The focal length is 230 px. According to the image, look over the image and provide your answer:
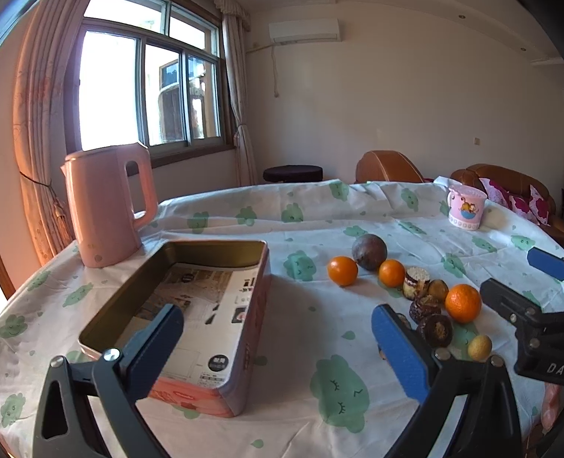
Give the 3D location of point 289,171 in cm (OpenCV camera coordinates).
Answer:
(7.7, -54.6, 212.3)

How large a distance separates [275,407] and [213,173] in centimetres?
205.9

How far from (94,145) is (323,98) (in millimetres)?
2223

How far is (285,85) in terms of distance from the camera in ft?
7.287

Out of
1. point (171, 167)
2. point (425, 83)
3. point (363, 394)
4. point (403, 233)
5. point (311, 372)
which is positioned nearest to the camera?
point (363, 394)

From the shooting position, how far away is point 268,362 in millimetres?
167

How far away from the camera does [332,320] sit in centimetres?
20.8

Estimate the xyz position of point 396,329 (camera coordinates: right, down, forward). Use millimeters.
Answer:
(48, 42, 80)

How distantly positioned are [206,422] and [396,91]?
2823 mm

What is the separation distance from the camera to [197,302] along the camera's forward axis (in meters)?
0.238

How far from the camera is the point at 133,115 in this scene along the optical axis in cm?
110.5

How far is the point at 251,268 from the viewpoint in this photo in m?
0.297

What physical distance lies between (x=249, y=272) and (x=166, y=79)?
6.055 feet

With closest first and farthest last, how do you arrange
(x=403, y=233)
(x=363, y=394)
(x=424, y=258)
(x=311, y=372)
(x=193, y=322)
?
(x=363, y=394) → (x=311, y=372) → (x=193, y=322) → (x=424, y=258) → (x=403, y=233)

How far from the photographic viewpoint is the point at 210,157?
6.243 ft

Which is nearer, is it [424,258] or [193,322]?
[193,322]

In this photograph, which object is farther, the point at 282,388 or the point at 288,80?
the point at 288,80

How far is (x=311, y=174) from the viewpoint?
6.835 feet

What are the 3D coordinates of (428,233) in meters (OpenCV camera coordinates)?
(0.285, 0.006, 0.376)

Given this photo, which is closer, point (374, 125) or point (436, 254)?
point (436, 254)

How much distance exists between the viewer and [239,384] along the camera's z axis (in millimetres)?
120

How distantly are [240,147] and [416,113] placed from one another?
79.40 inches

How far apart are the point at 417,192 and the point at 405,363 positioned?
1.717ft
